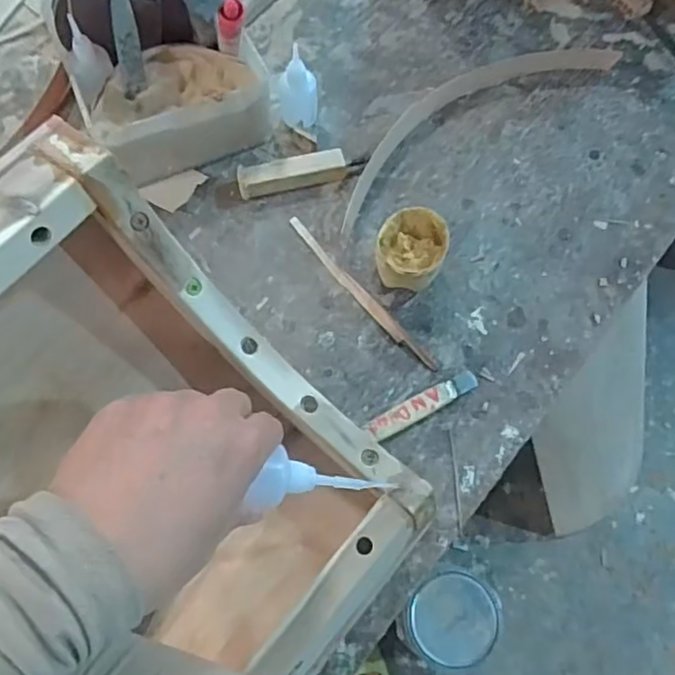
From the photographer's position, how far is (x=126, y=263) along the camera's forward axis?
0.367m

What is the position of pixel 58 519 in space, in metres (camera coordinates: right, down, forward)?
(-0.094, 0.061, 0.213)

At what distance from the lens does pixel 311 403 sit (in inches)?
14.77

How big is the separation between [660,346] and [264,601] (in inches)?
51.77

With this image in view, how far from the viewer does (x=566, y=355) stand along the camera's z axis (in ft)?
1.711

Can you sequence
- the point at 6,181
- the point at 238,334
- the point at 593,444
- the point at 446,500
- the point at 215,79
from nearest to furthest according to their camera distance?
the point at 6,181, the point at 238,334, the point at 446,500, the point at 215,79, the point at 593,444

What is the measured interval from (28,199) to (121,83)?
0.984ft

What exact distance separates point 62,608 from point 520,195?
508 millimetres

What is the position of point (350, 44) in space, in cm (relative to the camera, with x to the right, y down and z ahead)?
(1.3, -29.8, 64.3)

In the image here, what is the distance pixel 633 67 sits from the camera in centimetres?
63.8

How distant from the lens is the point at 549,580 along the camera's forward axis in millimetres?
1246

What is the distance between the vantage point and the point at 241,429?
0.260 metres

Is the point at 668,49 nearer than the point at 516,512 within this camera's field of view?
Yes

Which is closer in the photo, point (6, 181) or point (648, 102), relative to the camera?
point (6, 181)

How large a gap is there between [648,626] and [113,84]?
129.1cm

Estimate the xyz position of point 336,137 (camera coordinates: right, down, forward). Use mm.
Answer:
(-1, -189, 598)

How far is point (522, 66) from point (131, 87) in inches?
14.93

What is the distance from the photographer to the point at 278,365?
0.376 meters

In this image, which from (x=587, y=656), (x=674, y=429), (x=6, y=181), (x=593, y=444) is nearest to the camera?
(x=6, y=181)

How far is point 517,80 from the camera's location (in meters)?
0.631

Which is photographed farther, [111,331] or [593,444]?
[593,444]

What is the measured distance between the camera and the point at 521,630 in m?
1.217

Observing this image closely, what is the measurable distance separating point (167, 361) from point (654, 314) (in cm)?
137.7
